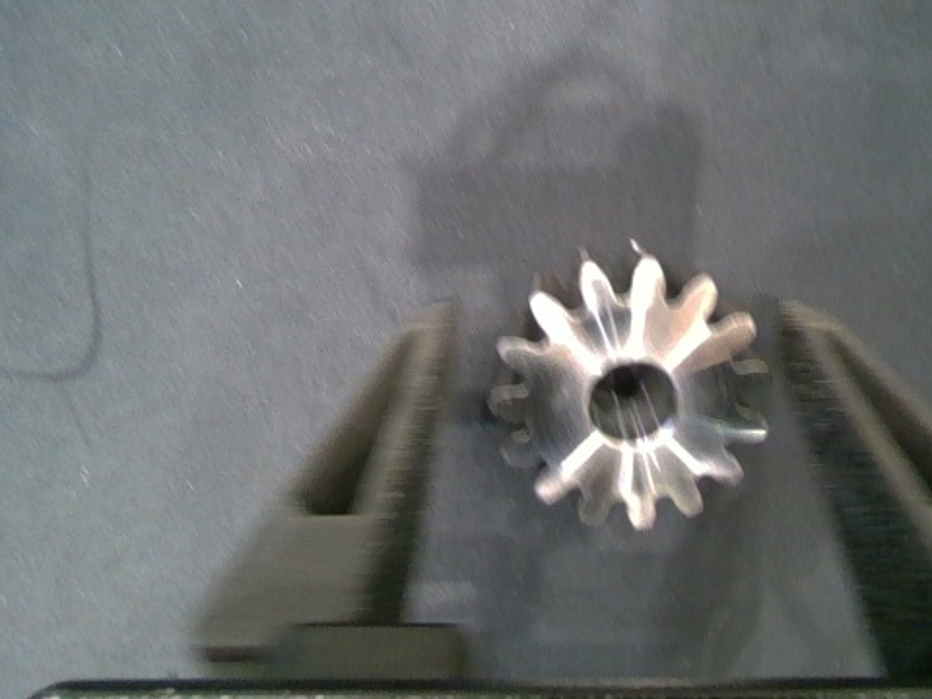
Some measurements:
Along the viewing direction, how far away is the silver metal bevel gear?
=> The camera is 12.6 centimetres from the silver metal bevel gear.
